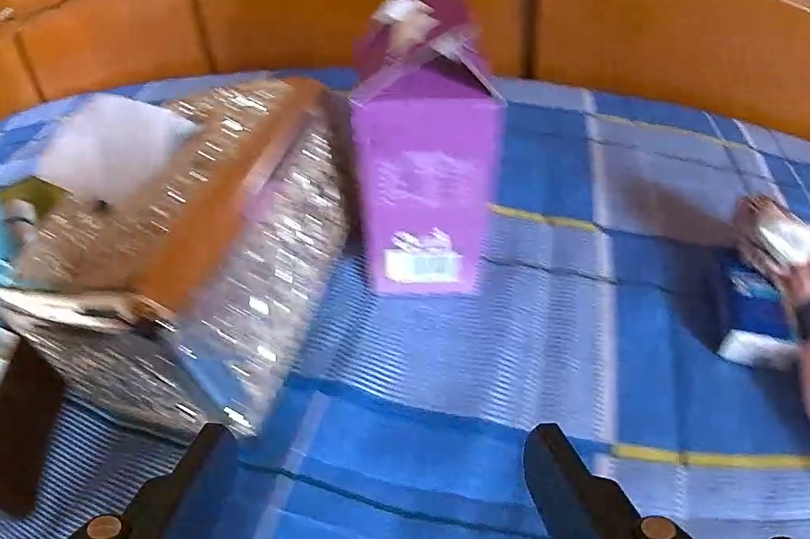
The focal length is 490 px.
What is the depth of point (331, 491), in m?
0.194
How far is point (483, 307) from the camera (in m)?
0.260
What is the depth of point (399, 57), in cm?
17.5
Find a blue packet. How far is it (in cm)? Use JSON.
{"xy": [750, 299], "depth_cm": 21.5}
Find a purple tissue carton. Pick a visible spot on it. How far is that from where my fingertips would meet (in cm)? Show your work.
Where the fingertips would meet: at (383, 430), depth ~ 12.9 cm
Purple tissue carton: at (429, 187), depth ~ 21.2 cm
Forward = object depth - fingertip depth = 21.2 - 12.9 = 8.3 cm
Right of the fingertips ~ 2.1 cm
Down from the fingertips ~ -8.5 cm
Distance = sqrt(forward**2 + right**2 + down**2) = sqrt(8.3**2 + 2.1**2 + (-8.5)**2) = 12.1 cm
